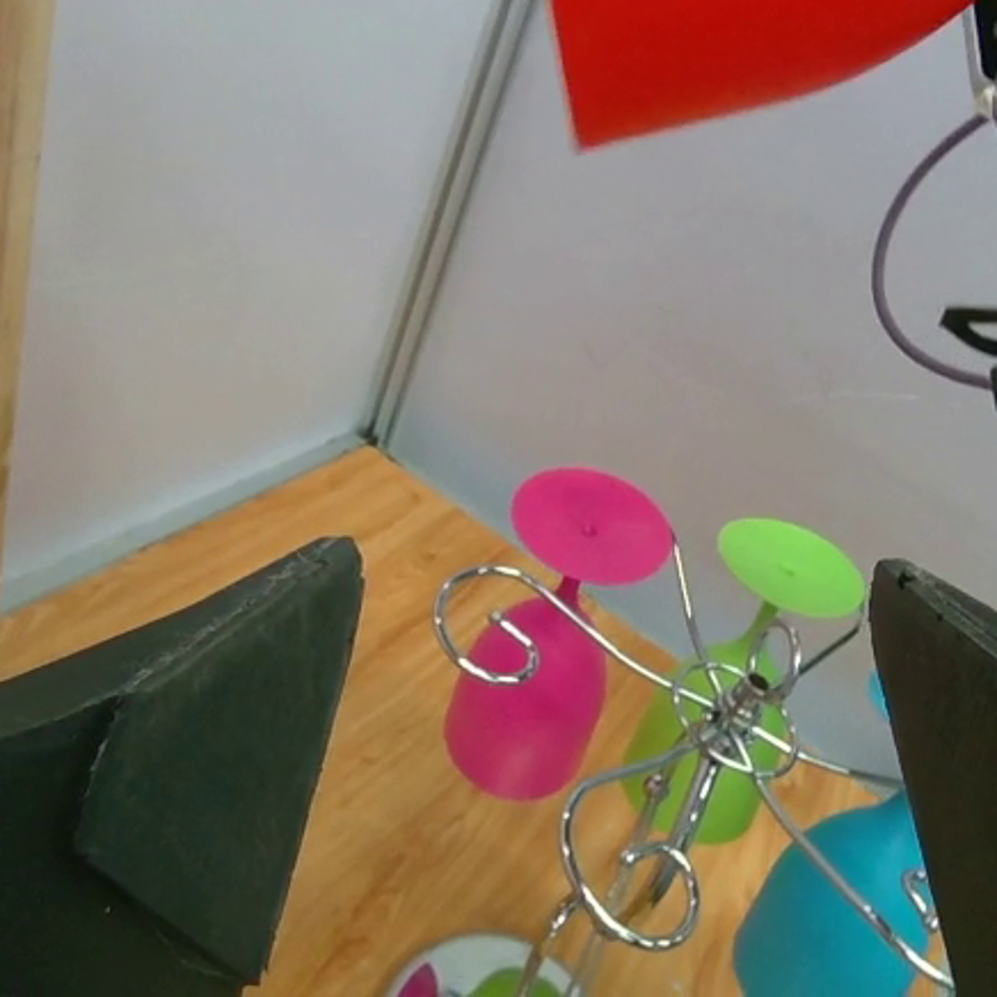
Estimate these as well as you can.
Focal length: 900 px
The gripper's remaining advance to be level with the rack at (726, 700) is 2.9 inches.
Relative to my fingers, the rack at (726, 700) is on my right.
